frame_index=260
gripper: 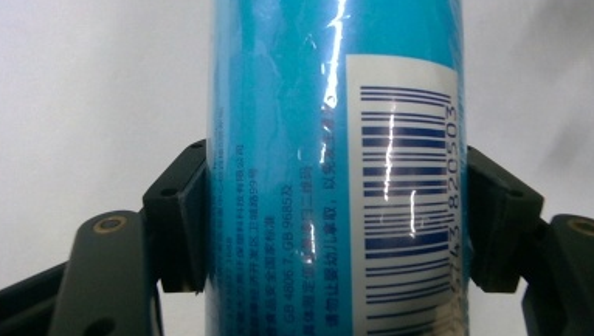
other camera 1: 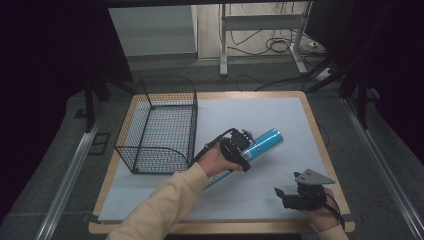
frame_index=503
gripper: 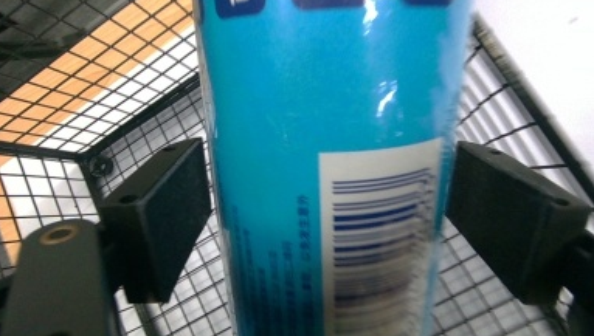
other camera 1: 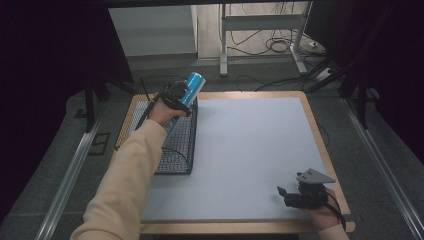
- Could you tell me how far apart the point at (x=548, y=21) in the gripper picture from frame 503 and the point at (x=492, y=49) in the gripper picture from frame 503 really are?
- 3.0 cm.
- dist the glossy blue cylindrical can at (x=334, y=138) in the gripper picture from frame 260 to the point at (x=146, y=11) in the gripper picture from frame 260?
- 16.2 cm.
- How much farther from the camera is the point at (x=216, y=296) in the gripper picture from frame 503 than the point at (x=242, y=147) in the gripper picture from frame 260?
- 12.2 cm.
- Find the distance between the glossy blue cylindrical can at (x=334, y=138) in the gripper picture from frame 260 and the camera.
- 6.4 cm.
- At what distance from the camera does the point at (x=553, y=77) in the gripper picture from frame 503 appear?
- 16.7 cm.
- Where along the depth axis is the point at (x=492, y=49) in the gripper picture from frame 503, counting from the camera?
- 17.4 cm.
